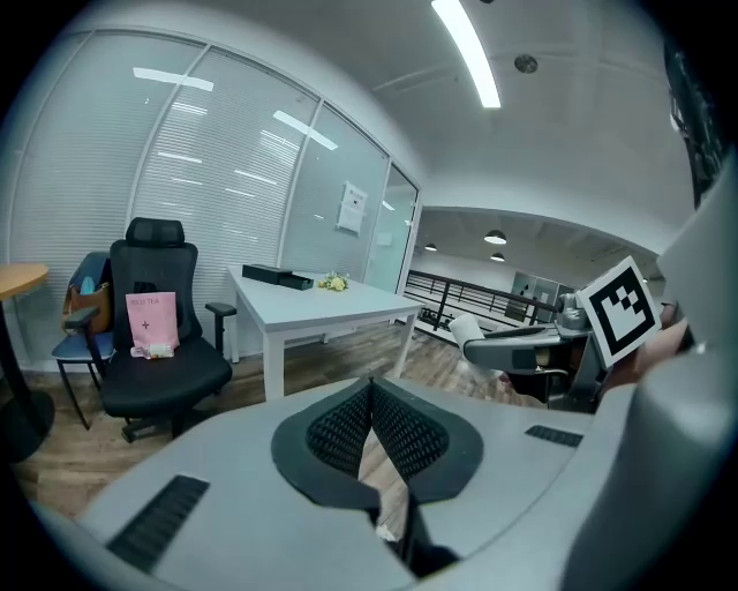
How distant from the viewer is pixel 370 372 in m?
1.560

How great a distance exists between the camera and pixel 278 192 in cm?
119.9

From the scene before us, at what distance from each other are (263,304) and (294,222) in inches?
43.78

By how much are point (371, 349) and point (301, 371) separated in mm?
909

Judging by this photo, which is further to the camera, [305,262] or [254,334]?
[305,262]

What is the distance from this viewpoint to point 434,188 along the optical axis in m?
2.929

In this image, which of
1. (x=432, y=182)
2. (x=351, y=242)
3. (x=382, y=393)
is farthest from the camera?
(x=432, y=182)

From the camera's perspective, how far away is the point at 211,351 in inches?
24.38

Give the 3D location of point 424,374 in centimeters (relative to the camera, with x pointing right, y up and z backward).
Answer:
(59.3, -85.5, -170.5)

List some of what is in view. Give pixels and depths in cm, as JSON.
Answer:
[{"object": "table", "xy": [322, 301], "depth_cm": 73.5}]

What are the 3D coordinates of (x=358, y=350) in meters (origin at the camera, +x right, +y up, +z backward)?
(-0.124, -0.641, -1.926)

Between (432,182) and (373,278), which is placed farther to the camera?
(432,182)

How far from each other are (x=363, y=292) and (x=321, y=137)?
60.40 inches

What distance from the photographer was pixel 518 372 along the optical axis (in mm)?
128

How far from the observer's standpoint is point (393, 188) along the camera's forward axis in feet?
7.803

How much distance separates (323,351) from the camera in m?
1.735

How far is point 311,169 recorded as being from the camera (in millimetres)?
1349

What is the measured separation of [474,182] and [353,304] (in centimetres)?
322.2
